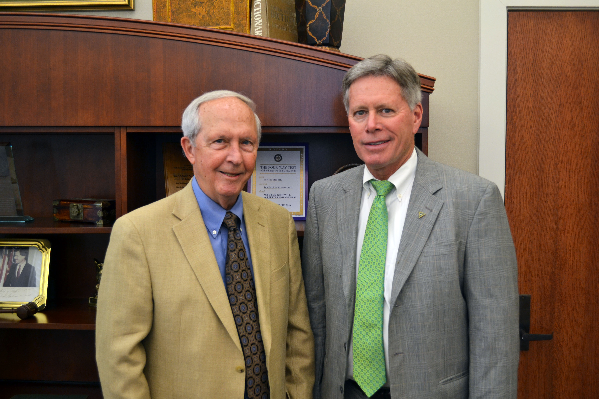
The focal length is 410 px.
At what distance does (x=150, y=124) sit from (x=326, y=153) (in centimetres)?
82

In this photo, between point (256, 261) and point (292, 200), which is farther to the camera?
point (292, 200)

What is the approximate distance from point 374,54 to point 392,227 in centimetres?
101

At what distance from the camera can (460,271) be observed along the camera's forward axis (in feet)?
4.05

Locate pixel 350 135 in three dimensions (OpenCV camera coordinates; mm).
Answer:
(227, -284, 1807)

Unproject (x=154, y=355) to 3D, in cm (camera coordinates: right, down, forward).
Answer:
(-43, 46, 120)

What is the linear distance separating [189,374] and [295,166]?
104 centimetres

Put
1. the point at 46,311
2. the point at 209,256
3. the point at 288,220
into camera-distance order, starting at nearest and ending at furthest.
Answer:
the point at 209,256 < the point at 288,220 < the point at 46,311

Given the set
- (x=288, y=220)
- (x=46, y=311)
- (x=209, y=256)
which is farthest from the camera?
(x=46, y=311)

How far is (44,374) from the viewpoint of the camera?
6.70ft

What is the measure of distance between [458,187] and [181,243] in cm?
86

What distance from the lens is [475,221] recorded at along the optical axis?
1.21m

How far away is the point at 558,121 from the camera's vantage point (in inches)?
73.3

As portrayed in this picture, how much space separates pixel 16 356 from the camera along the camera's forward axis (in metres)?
2.03

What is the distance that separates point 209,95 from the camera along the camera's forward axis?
1261mm

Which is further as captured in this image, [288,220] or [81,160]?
[81,160]

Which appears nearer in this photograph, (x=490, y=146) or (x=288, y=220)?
(x=288, y=220)

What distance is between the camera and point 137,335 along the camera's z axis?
1.15m

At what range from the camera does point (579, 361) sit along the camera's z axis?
1.89m

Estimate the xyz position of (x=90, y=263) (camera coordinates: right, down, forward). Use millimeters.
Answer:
(-1045, 320, 2035)

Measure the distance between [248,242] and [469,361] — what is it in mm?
790

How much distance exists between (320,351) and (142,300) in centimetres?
65

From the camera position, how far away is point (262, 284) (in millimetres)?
1284
